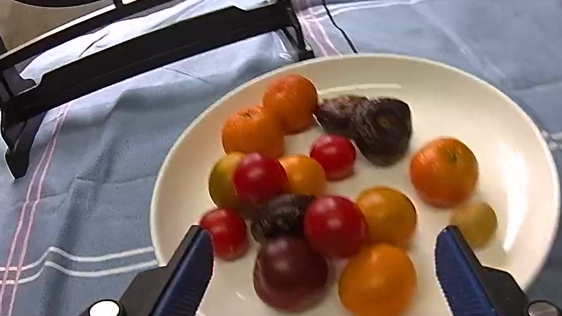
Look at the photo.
Prompt: In a list sorted by increasing x-coordinate, would an object exactly at the image centre come before or after the white plate near (449, 100)?
a) before
b) after
Response: a

Prompt: Is the pixel column number of the white plate near (449, 100) higher than that of the image's centre column?
a) no
b) yes
Response: b

